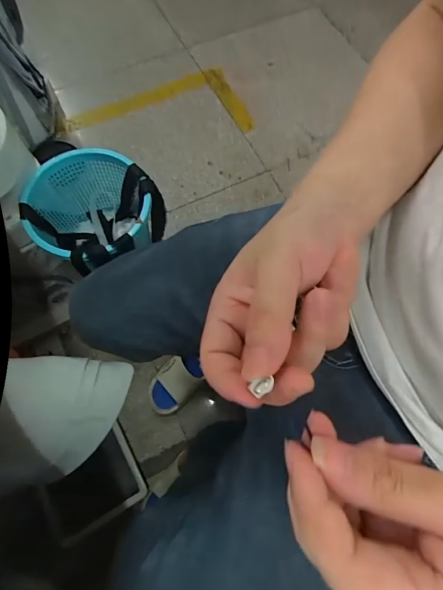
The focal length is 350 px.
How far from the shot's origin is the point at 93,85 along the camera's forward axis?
121.7 cm

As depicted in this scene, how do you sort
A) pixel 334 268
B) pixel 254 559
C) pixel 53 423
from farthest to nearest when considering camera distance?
pixel 53 423
pixel 254 559
pixel 334 268

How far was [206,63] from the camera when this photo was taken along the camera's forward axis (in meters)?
1.207

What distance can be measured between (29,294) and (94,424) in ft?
2.212

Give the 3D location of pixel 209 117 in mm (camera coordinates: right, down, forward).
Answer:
(-39, -567, 1147)

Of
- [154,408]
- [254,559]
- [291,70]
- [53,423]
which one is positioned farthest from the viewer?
[291,70]

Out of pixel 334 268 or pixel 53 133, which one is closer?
pixel 334 268

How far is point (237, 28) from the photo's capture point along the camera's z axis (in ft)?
4.367

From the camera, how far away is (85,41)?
111.8 cm

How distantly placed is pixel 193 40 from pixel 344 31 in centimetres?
55.7

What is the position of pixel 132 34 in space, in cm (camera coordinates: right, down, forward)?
(-28.3, -83.1, 115.2)

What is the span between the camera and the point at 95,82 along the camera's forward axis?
121.3cm

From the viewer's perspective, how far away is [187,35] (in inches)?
51.32

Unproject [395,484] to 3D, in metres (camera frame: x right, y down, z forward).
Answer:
(0.070, 0.076, 0.139)

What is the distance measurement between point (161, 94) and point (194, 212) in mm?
468

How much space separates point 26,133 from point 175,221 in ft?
1.615

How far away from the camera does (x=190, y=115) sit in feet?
3.729

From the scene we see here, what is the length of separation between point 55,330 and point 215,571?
2.303 feet

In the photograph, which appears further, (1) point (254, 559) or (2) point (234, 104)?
(2) point (234, 104)

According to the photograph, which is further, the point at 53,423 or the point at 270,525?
the point at 53,423

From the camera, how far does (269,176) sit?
106.7cm

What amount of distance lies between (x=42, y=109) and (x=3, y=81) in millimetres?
135

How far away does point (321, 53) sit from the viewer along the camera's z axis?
124.9 cm
